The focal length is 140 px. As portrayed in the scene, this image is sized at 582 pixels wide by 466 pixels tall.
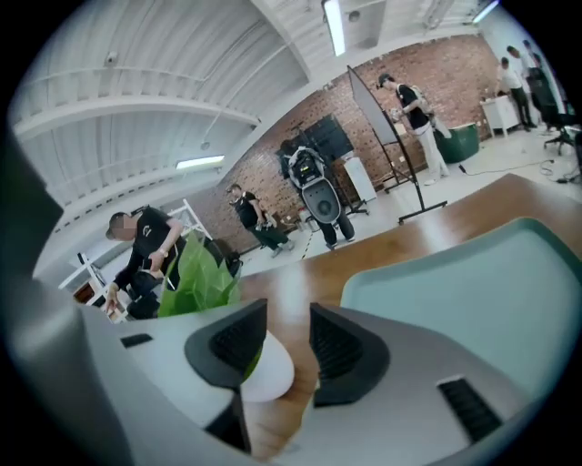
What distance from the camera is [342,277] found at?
259 mm

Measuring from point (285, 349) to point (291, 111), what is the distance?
356.4cm

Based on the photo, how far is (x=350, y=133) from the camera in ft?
7.406

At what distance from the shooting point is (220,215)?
455.3 cm

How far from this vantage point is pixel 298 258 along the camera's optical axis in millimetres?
2194

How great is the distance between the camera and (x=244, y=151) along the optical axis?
3184 mm

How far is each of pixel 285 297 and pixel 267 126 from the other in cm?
356.9

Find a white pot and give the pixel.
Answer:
(266, 371)

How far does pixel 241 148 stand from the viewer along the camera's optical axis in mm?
3178

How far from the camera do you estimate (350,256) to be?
0.979 ft

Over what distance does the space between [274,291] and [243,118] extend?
3245 mm

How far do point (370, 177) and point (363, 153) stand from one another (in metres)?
0.520

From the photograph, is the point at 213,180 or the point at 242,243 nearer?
the point at 213,180

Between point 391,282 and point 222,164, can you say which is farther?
point 222,164

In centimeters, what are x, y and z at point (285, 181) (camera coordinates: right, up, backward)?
(-12.9, 120.4, -321.2)

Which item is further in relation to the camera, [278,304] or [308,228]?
[308,228]

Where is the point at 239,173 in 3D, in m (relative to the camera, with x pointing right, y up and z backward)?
(-1.418, 1.618, -3.543)

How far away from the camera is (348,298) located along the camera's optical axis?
0.638 feet
